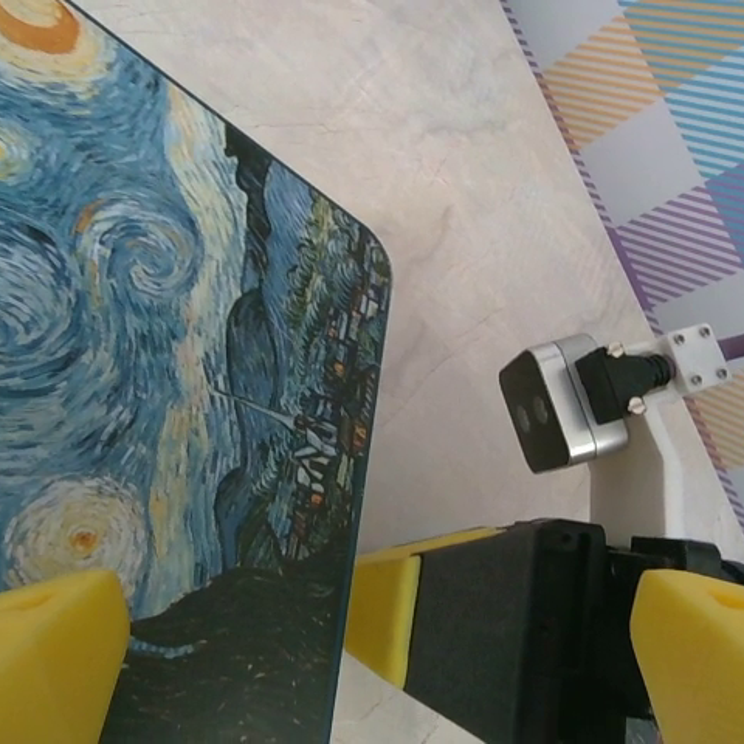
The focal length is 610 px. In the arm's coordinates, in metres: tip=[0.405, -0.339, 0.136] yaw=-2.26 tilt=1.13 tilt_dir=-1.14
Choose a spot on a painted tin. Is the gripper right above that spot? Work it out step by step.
Painted tin: at (73, 310)
Where the gripper would land: (237, 628)
Gap right in the picture ≈ -0.046 m
Gap up in the picture ≈ 0.051 m
Picture right, in the arm's axes = (cos(yaw), sin(yaw)) = (cos(-2.26), sin(-2.26)) = (-0.636, -0.772)
Picture up, in the arm's axes = (-sin(yaw), cos(yaw)) = (0.772, -0.636)
Move = gap right * picture right + gap up * picture up = -0.046 * (-0.636, -0.772) + 0.051 * (0.772, -0.636) = (0.069, 0.003) m
Goal = tip + move = (0.405, -0.339) + (0.069, 0.003) = (0.474, -0.336) m
Length of the move = sqrt(0.069^2 + 0.003^2) = 0.069 m
Lined up (within 0.02 m)? 0.069 >= 0.02, so no
